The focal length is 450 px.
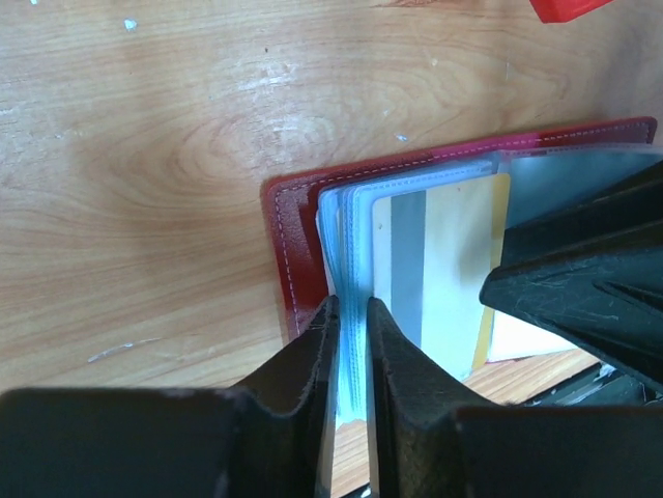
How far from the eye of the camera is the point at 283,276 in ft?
0.486

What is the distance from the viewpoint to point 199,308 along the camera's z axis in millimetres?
142

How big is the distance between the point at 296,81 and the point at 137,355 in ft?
0.310

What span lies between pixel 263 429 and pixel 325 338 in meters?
0.066

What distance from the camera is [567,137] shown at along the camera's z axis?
172 millimetres

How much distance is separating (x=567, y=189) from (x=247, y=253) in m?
0.117

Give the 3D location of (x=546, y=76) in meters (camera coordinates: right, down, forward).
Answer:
(0.078, -0.063, 0.158)

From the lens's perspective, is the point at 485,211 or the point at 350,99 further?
the point at 485,211

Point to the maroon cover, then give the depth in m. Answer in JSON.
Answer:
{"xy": [288, 249], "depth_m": 0.145}

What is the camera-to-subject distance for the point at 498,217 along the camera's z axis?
15.9 centimetres

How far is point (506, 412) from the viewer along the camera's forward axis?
32 millimetres

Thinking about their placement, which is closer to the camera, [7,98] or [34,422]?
[34,422]

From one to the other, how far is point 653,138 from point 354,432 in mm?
187

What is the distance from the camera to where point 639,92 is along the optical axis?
0.181 meters

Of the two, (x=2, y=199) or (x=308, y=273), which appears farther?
(x=308, y=273)

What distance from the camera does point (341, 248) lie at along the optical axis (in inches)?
5.63

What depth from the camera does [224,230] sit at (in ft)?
0.442

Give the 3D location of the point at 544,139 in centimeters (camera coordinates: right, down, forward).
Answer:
(8.2, -4.2, 16.8)
